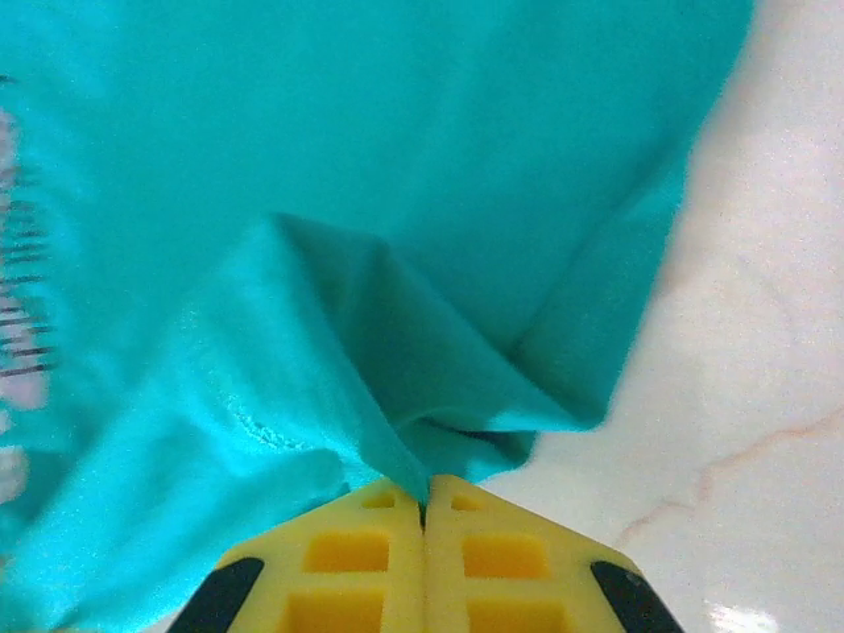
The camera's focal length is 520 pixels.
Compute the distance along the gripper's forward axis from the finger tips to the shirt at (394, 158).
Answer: 10.4 centimetres
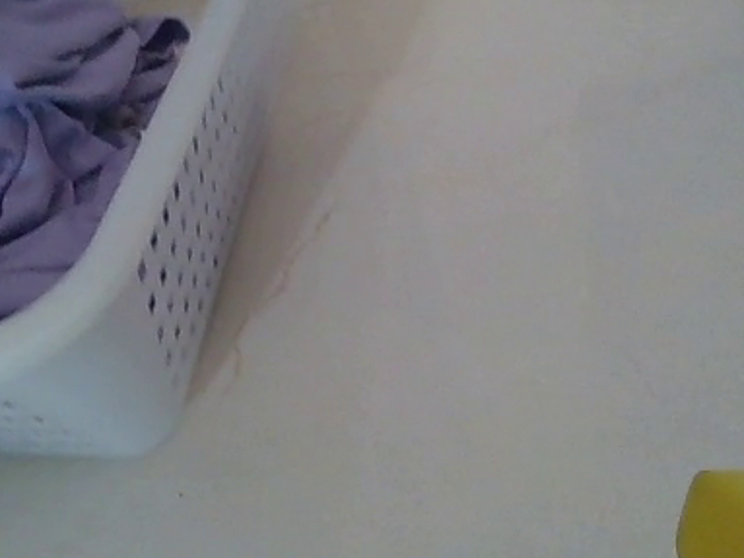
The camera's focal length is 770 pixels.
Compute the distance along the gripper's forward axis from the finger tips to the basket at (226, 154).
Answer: 19.3 centimetres
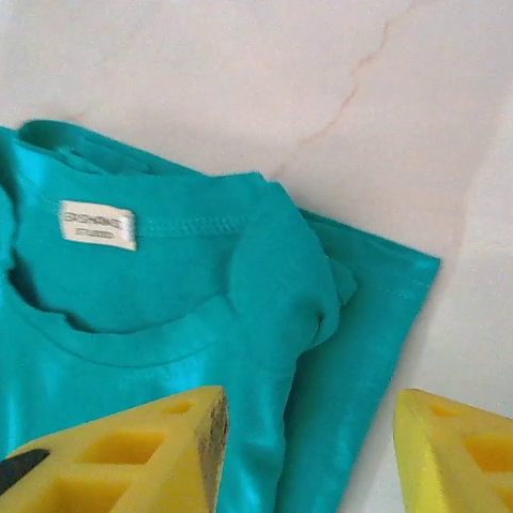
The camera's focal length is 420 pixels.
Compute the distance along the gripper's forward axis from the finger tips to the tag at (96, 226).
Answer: 9.3 centimetres
